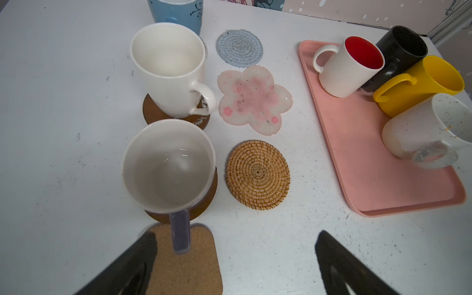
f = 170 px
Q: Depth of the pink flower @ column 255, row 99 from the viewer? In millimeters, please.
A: Approximately 324 mm.
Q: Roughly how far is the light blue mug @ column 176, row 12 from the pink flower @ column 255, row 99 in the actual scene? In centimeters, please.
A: Straight line: 17.8 cm.
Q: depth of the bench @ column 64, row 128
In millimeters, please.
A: 246 mm from the camera.
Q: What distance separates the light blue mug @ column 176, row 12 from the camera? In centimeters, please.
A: 23.4 cm, roughly.
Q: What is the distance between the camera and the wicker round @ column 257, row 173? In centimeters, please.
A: Maybe 26.8 cm.
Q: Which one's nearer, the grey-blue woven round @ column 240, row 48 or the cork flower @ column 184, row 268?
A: The cork flower is the nearer one.
